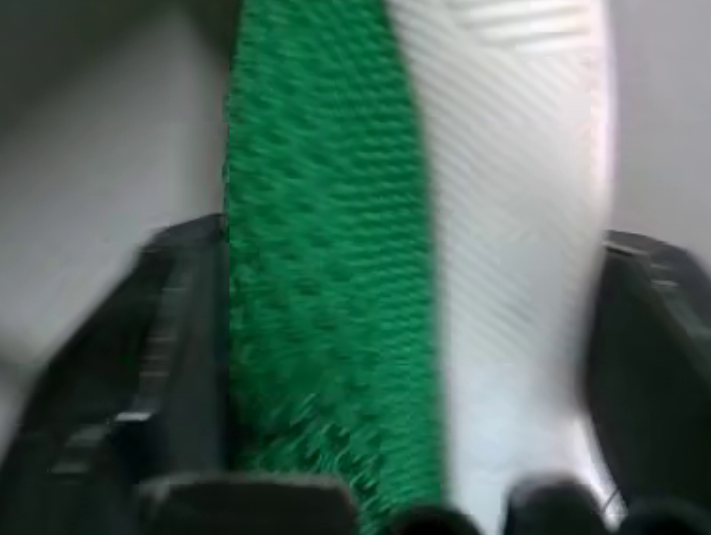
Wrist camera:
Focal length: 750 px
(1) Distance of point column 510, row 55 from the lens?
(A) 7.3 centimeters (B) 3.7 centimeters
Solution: (A) 7.3 centimeters
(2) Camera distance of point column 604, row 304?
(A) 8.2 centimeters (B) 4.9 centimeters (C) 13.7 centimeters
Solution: (A) 8.2 centimeters
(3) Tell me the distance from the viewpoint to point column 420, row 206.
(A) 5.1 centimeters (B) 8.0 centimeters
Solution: (B) 8.0 centimeters
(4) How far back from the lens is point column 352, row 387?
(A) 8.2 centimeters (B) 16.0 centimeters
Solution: (A) 8.2 centimeters
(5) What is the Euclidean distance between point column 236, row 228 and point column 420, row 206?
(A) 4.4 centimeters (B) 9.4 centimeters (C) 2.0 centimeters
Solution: (C) 2.0 centimeters
